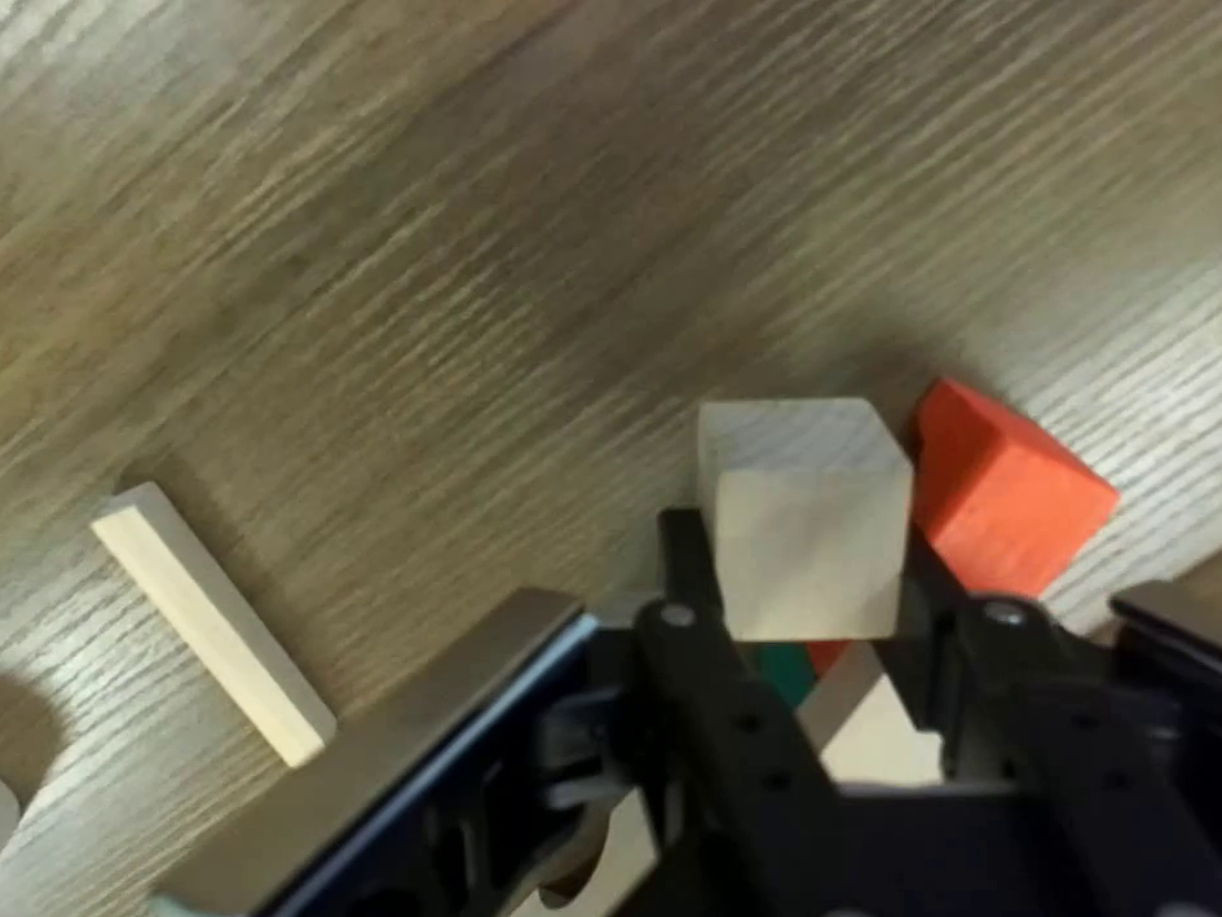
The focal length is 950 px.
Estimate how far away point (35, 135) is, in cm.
15.5
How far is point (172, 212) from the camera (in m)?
0.16
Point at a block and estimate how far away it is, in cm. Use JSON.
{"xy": [804, 467], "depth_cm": 14.1}
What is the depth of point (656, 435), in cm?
19.2
